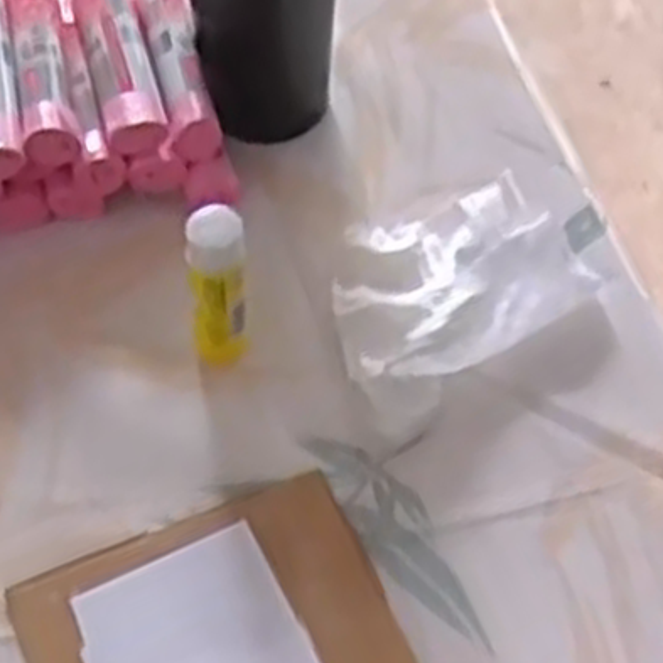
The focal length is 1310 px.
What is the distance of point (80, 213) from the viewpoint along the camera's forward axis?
2.057 ft

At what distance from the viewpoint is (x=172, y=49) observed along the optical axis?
24.90 inches

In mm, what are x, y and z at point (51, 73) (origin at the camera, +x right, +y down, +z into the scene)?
(-132, -122, 610)

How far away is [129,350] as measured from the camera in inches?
23.52

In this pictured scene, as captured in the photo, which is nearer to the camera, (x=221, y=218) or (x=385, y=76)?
(x=221, y=218)

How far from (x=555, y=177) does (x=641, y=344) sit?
10.4 cm

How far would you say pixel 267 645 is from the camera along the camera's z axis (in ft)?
1.715

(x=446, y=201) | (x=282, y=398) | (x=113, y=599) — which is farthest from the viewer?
(x=446, y=201)

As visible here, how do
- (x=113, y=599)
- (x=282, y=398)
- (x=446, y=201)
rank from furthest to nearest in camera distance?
(x=446, y=201)
(x=282, y=398)
(x=113, y=599)

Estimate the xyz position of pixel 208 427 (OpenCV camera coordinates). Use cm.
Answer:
(-5.4, 4.2, 57.5)

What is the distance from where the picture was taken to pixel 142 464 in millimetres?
565

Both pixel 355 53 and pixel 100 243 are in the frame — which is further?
pixel 355 53

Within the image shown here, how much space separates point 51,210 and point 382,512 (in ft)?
0.712

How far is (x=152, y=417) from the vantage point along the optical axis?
1.896 ft

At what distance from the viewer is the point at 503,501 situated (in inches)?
22.09

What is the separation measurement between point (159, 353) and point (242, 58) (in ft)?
0.502

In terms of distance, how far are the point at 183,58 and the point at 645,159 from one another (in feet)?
2.496

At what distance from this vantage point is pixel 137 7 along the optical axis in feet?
2.141

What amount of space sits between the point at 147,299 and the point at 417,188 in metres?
0.150

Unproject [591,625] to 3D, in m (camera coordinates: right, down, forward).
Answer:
(0.103, 0.116, 0.538)

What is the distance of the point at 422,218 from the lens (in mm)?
649

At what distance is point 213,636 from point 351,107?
0.294 meters

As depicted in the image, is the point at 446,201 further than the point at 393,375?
Yes
